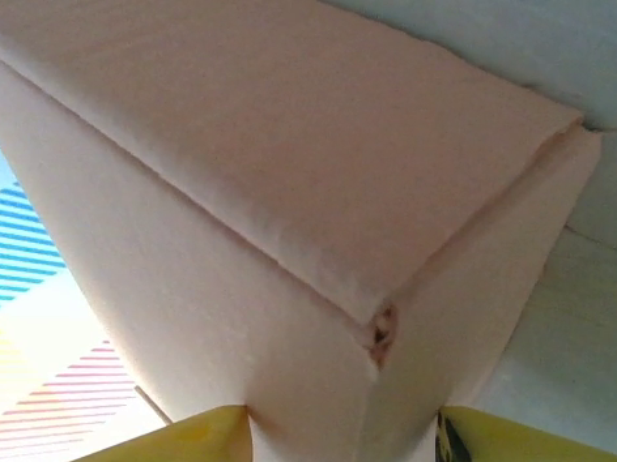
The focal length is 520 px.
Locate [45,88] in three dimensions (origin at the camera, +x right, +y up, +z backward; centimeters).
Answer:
(-3.6, 1.9, -7.1)

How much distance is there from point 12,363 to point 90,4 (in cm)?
46.9

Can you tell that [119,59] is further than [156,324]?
No

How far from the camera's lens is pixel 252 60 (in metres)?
0.069

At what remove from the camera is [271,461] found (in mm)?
97

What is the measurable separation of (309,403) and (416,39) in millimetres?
52

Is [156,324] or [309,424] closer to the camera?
[309,424]

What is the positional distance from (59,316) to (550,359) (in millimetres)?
475

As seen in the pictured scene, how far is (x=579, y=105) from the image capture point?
0.060 metres

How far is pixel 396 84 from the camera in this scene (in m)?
0.064

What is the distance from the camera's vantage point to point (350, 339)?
50mm

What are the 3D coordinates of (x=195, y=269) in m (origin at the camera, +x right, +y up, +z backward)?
(-0.015, -0.005, -0.070)

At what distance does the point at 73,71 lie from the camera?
0.068 m

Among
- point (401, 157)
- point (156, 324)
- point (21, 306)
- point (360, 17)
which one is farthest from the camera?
point (21, 306)

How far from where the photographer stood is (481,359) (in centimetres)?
8.6

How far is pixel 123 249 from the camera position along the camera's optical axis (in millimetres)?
88

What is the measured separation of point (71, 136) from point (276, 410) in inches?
1.98

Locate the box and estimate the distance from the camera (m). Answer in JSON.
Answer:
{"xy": [315, 225], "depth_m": 0.050}
